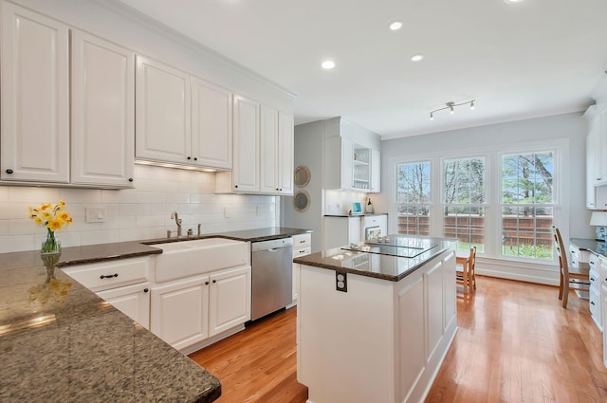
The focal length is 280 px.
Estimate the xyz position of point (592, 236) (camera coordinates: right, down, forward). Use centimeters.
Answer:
(412, 50, 404)

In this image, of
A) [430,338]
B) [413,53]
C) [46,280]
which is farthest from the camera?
[413,53]

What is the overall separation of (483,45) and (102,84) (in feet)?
10.4

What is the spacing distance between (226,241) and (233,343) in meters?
0.96

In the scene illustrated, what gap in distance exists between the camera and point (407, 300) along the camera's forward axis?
1.60 metres

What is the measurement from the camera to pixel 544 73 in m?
3.09

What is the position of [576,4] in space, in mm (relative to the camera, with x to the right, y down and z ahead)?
(1964, -1421, 2037)

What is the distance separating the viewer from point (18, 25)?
5.61 ft

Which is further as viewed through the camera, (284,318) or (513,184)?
(513,184)

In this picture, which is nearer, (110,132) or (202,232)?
(110,132)

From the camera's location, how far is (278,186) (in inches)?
138

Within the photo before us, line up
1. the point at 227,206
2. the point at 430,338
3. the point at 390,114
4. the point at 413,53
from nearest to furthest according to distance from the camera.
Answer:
the point at 430,338
the point at 413,53
the point at 227,206
the point at 390,114

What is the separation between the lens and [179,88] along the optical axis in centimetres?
249

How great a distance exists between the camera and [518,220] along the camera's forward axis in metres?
4.67

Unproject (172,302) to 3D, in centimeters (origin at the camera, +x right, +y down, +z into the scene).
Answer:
(-101, 78, 218)

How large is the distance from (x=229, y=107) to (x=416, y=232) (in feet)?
14.3

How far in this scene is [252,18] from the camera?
2236 mm

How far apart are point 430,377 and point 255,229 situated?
230 centimetres

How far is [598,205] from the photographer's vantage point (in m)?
3.55

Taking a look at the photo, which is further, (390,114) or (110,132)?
(390,114)

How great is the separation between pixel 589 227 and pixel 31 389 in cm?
579

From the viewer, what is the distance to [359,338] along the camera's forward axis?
157 cm

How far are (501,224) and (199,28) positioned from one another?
5197mm
